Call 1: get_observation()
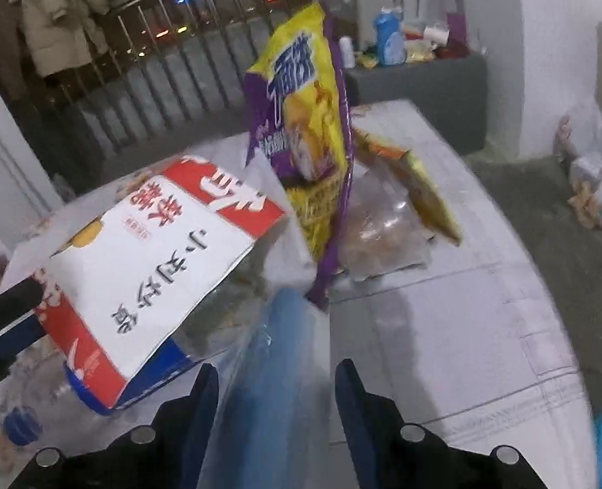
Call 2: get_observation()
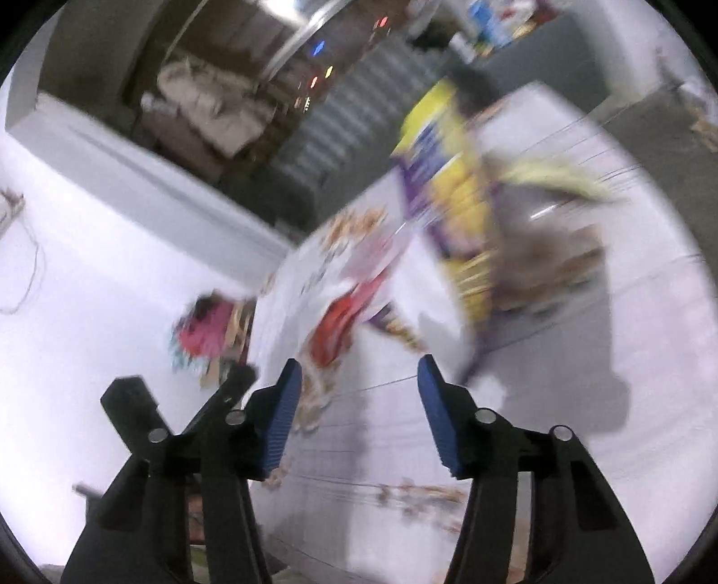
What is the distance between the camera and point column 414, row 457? 19.3cm
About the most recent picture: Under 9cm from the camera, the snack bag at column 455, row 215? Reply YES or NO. NO
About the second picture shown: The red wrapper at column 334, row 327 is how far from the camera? 32.9cm
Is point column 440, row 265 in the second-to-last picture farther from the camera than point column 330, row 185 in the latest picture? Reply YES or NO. NO
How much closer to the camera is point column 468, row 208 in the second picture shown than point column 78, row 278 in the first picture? 3.0cm
